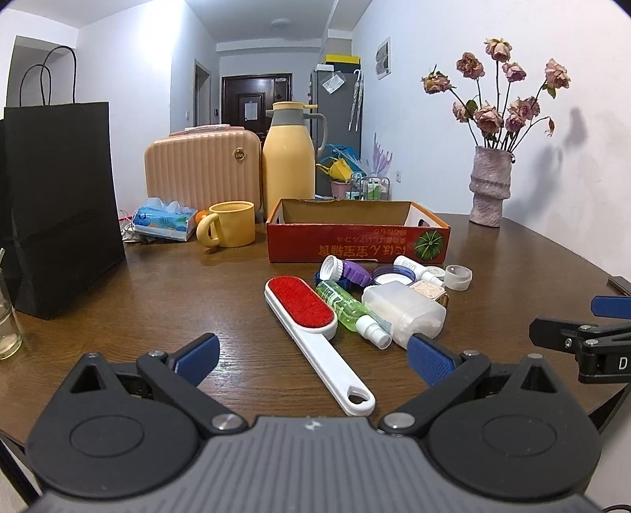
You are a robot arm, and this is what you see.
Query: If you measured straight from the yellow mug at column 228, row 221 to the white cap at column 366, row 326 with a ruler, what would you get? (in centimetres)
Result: Roughly 37.0 cm.
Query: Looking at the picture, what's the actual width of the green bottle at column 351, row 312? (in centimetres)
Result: Roughly 3.2 cm.
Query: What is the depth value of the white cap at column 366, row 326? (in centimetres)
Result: Roughly 30.6 cm.
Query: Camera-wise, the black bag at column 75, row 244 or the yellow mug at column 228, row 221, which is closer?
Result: The black bag.
